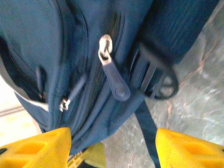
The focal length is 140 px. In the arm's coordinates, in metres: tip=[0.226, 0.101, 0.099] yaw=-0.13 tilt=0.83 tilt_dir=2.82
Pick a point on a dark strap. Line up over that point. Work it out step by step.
Dark strap: pixel (148, 130)
Spot straight below the gripper: (171, 98)
Offset right in the picture ~ -0.023 m
Offset up in the picture ~ -0.052 m
Picture right, in the arm's axes = (cos(yaw), sin(yaw)) = (cos(-0.13), sin(-0.13)) = (0.992, -0.130)
Picture up, in the arm's axes = (-sin(yaw), cos(yaw)) = (0.130, 0.992)
Move = offset right * picture right + offset up * picture up = -0.023 * (0.992, -0.130) + (-0.052) * (0.130, 0.992) = (-0.030, -0.049) m
Goal = tip + move = (0.226, 0.101) + (-0.030, -0.049) = (0.196, 0.052) m
Length of the move = sqrt((-0.030)**2 + (-0.049)**2) = 0.057 m
Lined up to begin with (within 0.02 m)? 0.057 >= 0.02, so no
